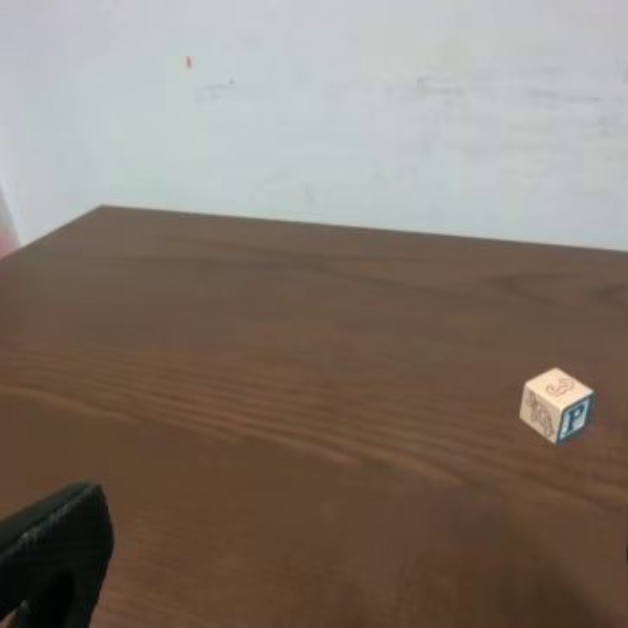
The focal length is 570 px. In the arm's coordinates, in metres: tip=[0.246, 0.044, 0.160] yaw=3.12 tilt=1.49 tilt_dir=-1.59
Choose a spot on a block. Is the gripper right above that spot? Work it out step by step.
Block: at (557, 403)
Going straight down, the gripper lands: below the image
Gap right in the image ~ 0.113 m
Gap up in the image ~ 0.200 m
Image right, in the arm's axes = (cos(yaw), sin(yaw)) = (cos(3.12), sin(3.12)) = (-1.000, 0.022)
Image up, in the arm's axes = (-sin(yaw), cos(yaw)) = (-0.022, -1.000)
Move = gap right * image right + gap up * image up = 0.113 * (-1.000, 0.022) + 0.200 * (-0.022, -1.000) = (-0.117, -0.198) m
Target = tip + move = (0.246, 0.044) + (-0.117, -0.198) = (0.129, -0.154) m
Distance to move = sqrt((-0.117)**2 + (-0.198)**2) = 0.230 m
Lined up (within 0.02 m)? 0.230 >= 0.02, so no
